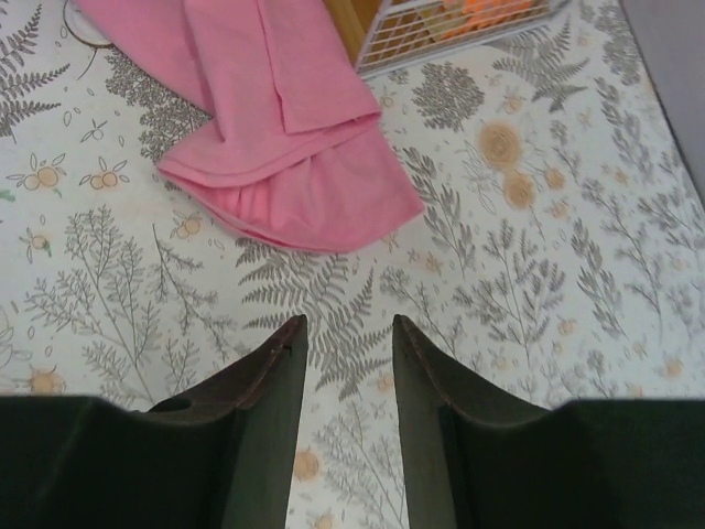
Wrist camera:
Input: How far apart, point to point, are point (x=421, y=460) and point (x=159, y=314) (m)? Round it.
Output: Around 0.25 m, point to point.
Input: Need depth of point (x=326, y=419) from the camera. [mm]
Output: Close to 305 mm.
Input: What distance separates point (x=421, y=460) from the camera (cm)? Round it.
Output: Around 8 cm.
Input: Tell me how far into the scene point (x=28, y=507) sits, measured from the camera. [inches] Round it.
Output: It's roughly 1 in from the lens.
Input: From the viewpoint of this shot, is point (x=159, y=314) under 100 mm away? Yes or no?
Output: No
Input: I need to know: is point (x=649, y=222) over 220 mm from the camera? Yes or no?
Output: Yes
